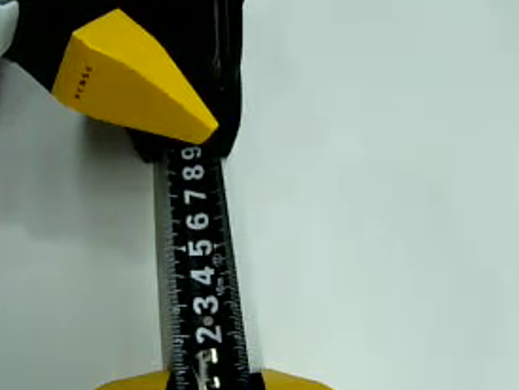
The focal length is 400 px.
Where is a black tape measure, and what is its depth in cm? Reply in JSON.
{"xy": [207, 349], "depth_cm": 11.1}
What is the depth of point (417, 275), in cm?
13.9
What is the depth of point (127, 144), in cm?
16.9
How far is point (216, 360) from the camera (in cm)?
11.0
